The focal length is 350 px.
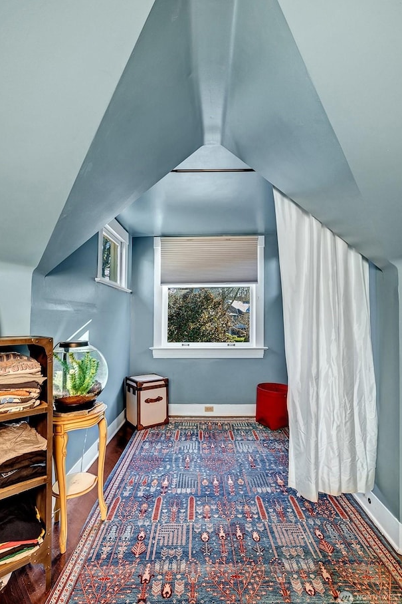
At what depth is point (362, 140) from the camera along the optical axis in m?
1.30

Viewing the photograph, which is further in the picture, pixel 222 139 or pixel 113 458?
pixel 113 458

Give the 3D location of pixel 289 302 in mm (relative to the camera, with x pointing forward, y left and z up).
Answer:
(2437, -616, -6)

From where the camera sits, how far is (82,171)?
147 centimetres

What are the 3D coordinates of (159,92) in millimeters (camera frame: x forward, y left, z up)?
(1385, 168, 837)

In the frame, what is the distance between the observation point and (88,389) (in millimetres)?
2043

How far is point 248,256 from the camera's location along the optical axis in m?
4.43

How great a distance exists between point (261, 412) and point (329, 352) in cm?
197

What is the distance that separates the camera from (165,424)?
400 centimetres

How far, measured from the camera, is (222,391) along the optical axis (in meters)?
4.40

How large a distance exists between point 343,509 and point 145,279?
318 cm

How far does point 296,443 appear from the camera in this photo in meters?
2.42

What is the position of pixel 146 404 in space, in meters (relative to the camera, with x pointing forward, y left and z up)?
(3.86, 0.60, -1.12)

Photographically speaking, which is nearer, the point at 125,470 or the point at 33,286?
the point at 33,286

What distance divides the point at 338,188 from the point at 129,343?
336 centimetres

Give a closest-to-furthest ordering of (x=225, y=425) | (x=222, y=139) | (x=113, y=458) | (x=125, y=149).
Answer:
(x=125, y=149) < (x=222, y=139) < (x=113, y=458) < (x=225, y=425)

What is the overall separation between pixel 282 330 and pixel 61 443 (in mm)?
3136

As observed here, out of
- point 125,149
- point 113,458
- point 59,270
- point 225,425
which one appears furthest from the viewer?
point 225,425

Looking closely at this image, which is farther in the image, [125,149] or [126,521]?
[126,521]

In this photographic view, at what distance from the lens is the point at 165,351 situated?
4.40 m

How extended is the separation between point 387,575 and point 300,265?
174cm

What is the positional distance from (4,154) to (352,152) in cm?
134

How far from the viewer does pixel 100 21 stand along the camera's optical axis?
1027 millimetres
